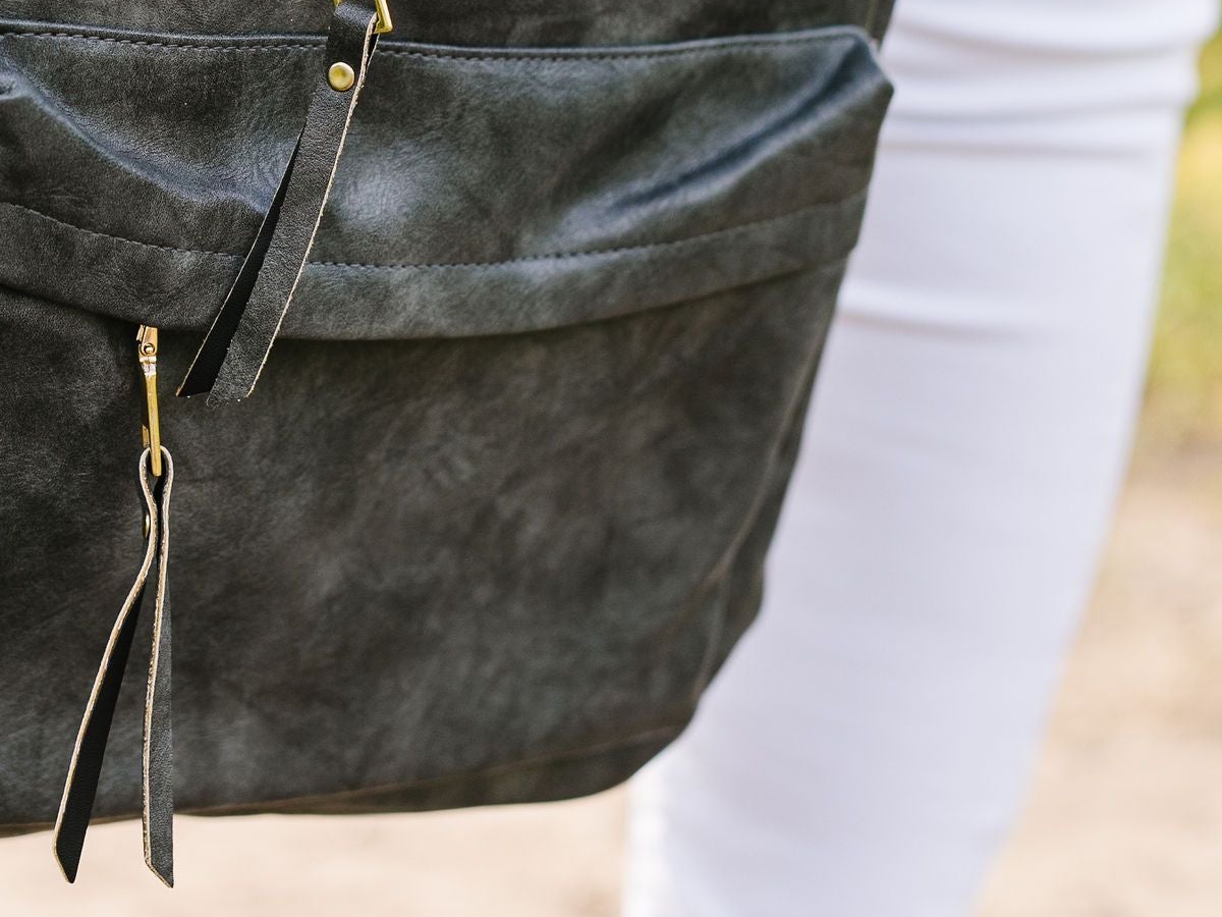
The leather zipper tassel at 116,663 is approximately 1.2 centimeters in width.
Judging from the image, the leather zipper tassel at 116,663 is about 10.3 centimeters long.
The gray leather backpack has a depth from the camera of 78.0 centimeters.
